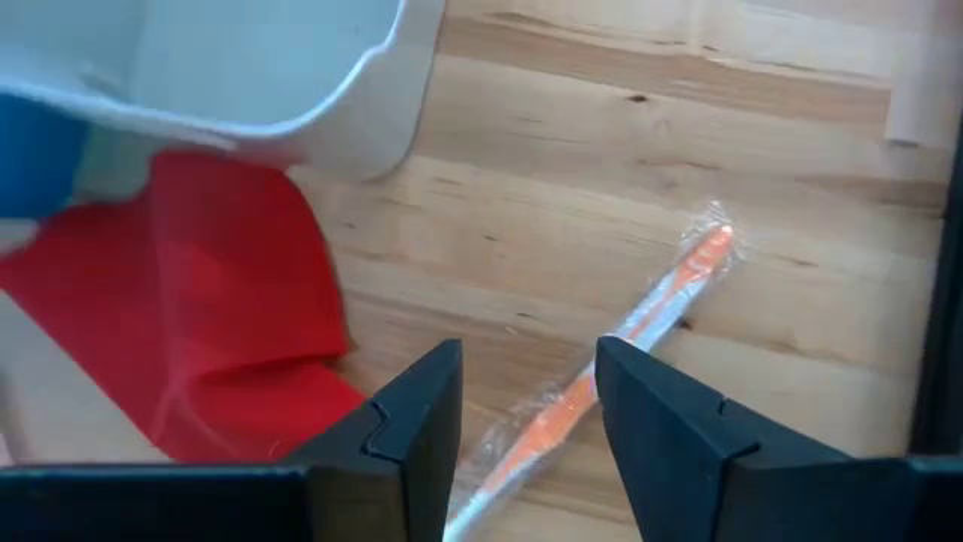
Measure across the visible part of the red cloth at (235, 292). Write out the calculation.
True size ~ 10.9 cm
Edge pixels: (94, 382), (322, 238)
Size in the image = sqrt((322 - 94)**2 + (382 - 238)**2) = 270 px
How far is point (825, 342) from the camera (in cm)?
18.1
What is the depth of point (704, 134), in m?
0.189
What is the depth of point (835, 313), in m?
0.182
